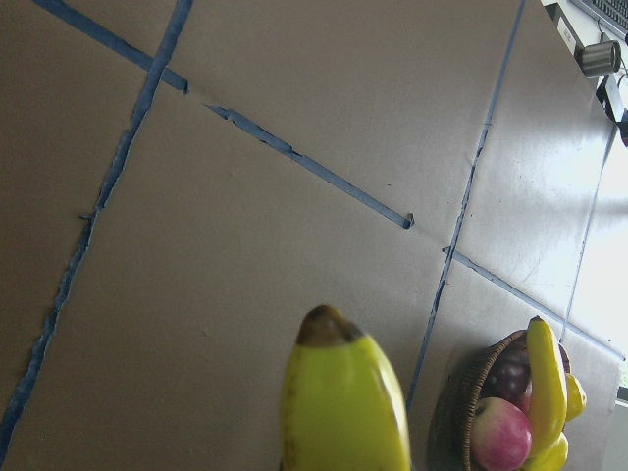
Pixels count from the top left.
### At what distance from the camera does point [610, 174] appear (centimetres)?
Depth: 90.0 centimetres.

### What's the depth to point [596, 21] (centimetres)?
Somewhere near 102.8 centimetres.

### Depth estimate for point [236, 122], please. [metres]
Roughly 0.358 metres.

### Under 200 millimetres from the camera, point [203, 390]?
Nope.

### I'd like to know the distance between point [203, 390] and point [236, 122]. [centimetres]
Somewhere around 21.2 centimetres.

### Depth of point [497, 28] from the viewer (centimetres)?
The depth is 58.6 centimetres.

